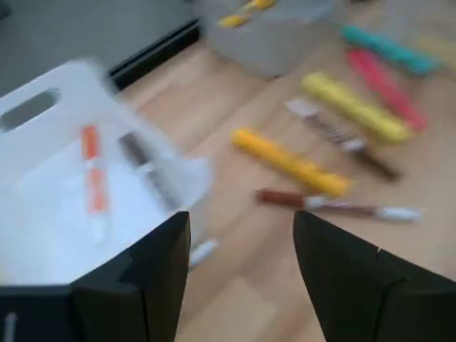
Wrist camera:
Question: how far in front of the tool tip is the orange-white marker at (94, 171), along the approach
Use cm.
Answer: 18.8

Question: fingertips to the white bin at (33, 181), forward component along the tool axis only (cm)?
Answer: 18.7

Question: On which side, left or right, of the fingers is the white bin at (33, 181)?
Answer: left

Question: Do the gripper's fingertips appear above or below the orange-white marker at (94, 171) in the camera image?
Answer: below

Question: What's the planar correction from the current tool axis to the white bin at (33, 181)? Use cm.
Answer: left by 19.3, down by 5.6

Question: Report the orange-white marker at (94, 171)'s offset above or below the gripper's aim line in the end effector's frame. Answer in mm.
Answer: down by 45

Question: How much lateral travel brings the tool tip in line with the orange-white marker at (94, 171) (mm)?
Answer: left by 131

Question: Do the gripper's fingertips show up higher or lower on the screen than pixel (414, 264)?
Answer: higher

